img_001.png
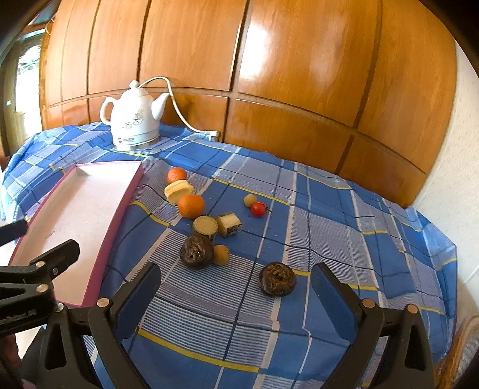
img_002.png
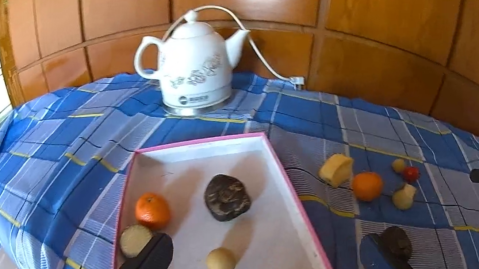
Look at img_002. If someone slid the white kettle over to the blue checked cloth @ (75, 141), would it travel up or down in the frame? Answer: down
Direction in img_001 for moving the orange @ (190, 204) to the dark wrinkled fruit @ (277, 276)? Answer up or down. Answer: down
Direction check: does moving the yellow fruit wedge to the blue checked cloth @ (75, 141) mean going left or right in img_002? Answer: left
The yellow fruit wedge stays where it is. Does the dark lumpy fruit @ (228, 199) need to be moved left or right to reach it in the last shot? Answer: right
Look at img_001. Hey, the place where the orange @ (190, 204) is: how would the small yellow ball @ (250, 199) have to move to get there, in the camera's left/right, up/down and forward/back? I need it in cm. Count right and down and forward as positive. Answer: (-9.3, 1.1, -6.1)
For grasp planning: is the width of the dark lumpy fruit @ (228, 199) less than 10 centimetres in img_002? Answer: Yes.
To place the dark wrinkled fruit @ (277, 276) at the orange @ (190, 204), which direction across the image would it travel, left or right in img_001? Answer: left
